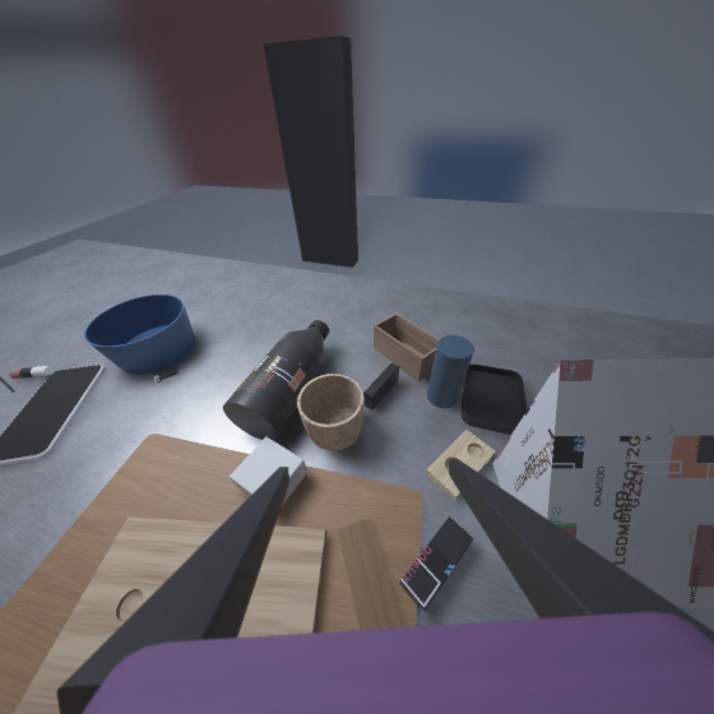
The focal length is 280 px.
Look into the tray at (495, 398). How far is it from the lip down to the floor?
0.4 inches

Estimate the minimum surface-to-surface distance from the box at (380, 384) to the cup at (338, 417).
0.4 inches

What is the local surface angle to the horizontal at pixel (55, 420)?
0°

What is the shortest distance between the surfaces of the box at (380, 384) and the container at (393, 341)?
0.7 inches

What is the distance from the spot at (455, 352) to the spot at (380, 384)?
3.8 inches

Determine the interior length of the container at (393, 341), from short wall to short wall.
3.4 inches

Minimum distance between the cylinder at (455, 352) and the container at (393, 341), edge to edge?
0.7 inches

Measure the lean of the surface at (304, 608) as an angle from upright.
90°

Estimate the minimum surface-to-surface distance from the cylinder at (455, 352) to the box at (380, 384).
1.6 inches

